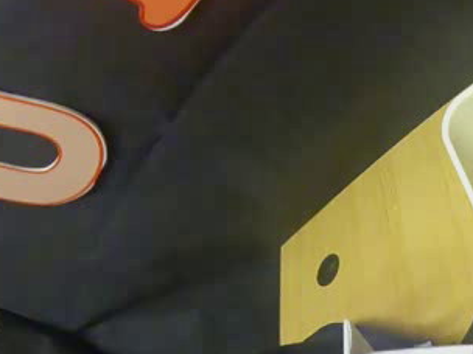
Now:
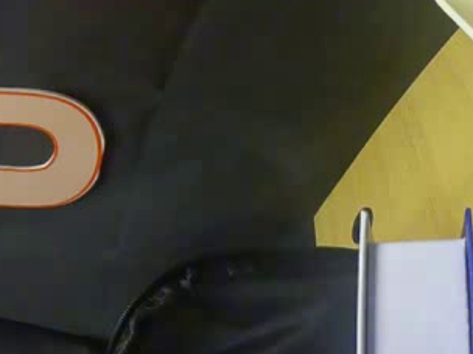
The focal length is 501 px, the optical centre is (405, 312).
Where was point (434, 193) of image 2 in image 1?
[399, 259]
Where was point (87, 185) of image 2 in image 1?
[79, 193]
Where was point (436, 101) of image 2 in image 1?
[413, 172]
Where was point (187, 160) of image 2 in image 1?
[177, 186]
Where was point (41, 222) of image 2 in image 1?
[26, 218]
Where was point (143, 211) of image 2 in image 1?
[126, 224]
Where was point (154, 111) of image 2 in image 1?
[158, 140]
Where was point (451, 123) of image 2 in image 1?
[423, 198]
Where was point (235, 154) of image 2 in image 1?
[222, 187]
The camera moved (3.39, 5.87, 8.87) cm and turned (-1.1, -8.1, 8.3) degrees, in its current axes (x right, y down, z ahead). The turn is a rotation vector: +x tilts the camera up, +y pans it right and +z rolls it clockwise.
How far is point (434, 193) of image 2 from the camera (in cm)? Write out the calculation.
Same point in image 1: (399, 259)
Lens distortion: too large to triangulate
Depth by eye: about 55.6 cm
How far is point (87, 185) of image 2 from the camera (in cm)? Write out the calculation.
Same point in image 1: (79, 193)
Lens distortion: too large to triangulate
Depth by eye: about 60.2 cm
